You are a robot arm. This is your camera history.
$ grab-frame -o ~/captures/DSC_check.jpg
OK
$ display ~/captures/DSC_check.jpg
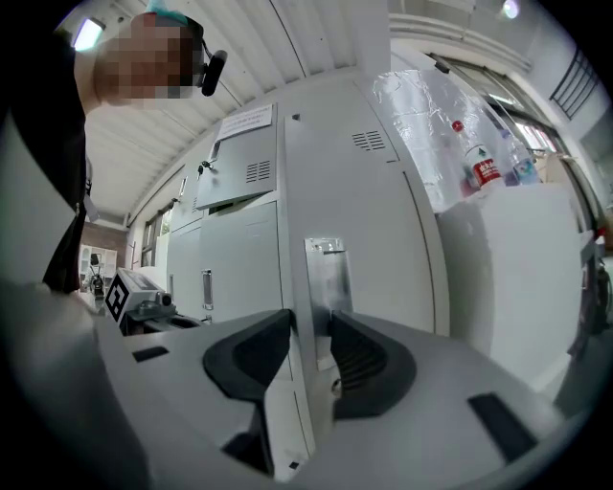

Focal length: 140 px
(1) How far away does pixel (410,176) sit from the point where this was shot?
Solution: Estimated at 249mm.
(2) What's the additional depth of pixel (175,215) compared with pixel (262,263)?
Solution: 192mm behind.
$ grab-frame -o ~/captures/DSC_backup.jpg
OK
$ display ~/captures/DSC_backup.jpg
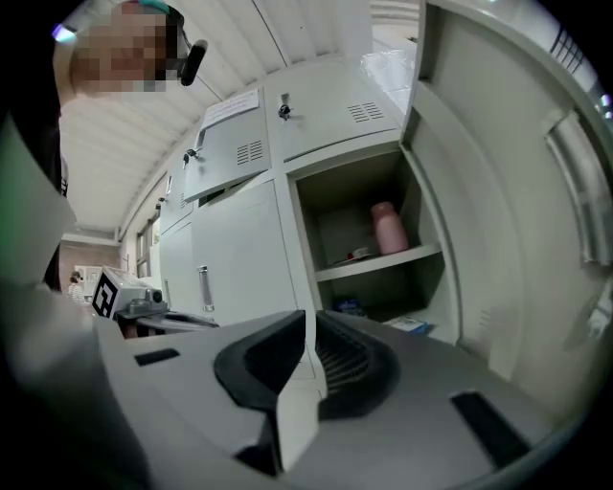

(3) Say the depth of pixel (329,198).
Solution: It's roughly 477mm from the lens.
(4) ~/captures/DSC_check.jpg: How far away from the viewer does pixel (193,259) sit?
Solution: It's 401mm away.
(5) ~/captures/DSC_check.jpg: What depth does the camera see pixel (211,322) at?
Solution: Its depth is about 317mm.
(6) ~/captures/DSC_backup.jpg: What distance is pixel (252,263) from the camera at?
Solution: That's 279mm.
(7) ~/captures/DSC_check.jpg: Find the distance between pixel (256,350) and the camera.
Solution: About 66mm from the camera.
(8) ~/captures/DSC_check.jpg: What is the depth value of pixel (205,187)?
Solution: Looks like 373mm.
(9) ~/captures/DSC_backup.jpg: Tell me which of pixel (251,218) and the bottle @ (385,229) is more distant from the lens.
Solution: the bottle @ (385,229)
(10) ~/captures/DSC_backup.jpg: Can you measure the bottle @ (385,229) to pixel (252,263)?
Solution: Around 325mm.
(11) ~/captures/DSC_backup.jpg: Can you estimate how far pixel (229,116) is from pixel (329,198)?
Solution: My estimate is 438mm.
